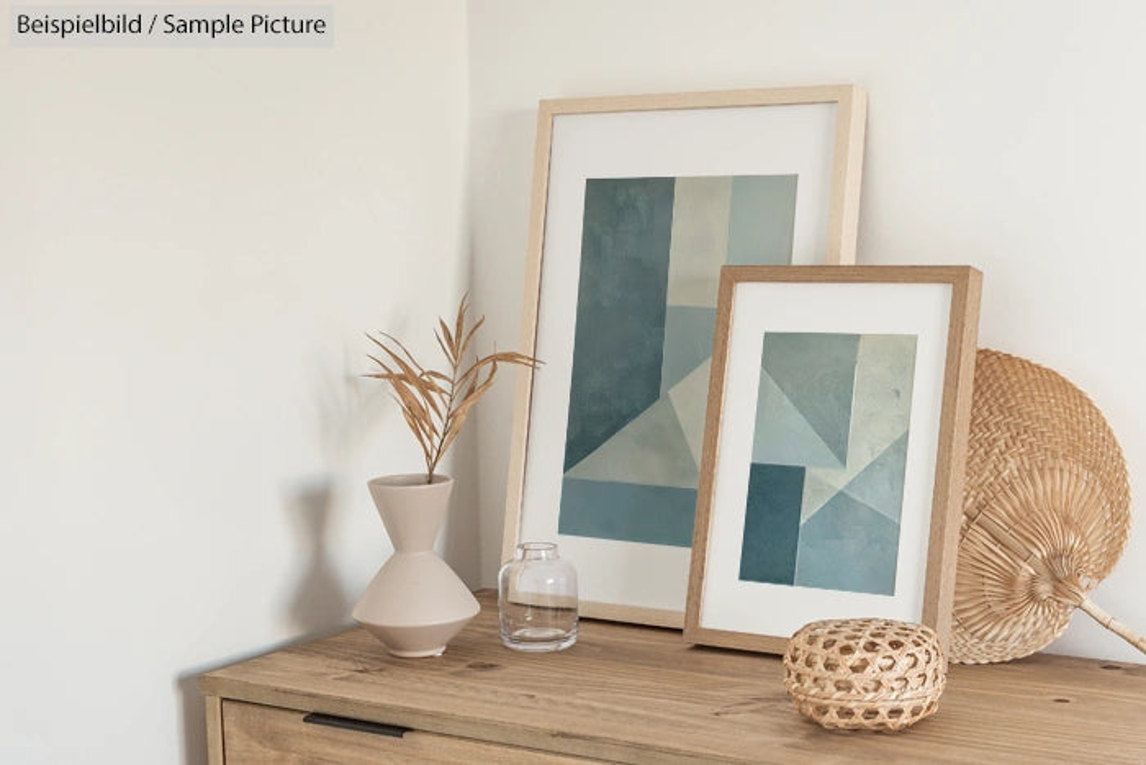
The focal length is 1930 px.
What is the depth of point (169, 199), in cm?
234.5
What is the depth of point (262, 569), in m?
2.495
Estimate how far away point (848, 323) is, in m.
2.470
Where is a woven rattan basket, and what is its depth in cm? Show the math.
Position in the image: (865, 674)
Opposite edges: (785, 670), (945, 677)
Apparent size = √((945 - 785)² + (677 - 670)²) = 160 px
True size ≈ 17.9 cm
Depth = focal length × true size / apparent size = 1930 × 17.9 / 160 = 215.9 cm
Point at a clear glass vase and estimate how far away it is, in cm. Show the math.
Position in the image: (537, 600)
Opposite edges: (536, 543), (539, 649)
Apparent size = √((539 - 536)² + (649 - 543)²) = 106 px
True size ≈ 13.8 cm
Depth = focal length × true size / apparent size = 1930 × 13.8 / 106 = 251.3 cm
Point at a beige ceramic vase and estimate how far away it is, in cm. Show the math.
Position in the image: (415, 572)
Opposite edges: (410, 475), (418, 656)
Apparent size = √((418 - 410)² + (656 - 475)²) = 181 px
True size ≈ 22.8 cm
Depth = focal length × true size / apparent size = 1930 × 22.8 / 181 = 243.1 cm
